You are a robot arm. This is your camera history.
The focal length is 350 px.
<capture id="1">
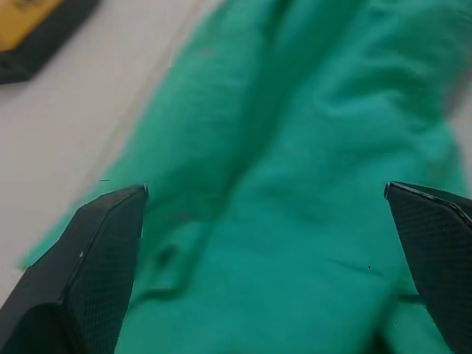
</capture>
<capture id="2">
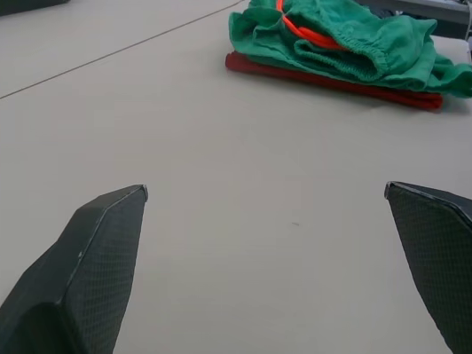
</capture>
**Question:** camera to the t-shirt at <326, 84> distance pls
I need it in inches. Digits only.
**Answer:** 14.7

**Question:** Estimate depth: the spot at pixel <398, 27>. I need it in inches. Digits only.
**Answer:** 15.4

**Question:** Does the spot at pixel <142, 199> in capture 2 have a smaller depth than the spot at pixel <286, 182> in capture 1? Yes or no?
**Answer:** yes

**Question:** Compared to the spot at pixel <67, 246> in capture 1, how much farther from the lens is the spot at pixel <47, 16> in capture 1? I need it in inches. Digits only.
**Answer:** 14.9

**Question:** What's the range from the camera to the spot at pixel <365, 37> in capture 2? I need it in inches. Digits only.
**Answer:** 15.0

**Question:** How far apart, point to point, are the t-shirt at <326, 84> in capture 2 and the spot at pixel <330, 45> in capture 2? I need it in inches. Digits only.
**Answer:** 1.6

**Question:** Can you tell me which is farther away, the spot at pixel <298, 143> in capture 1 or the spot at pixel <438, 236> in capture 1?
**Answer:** spot at pixel <298, 143> in capture 1

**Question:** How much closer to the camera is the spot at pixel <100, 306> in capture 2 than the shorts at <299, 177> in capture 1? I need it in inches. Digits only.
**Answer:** 3.7

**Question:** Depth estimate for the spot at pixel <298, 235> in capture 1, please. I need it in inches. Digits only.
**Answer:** 5.8

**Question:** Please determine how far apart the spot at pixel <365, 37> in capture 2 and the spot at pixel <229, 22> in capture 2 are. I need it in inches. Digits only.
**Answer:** 5.8

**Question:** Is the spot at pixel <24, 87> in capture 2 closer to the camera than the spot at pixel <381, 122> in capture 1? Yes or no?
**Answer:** no

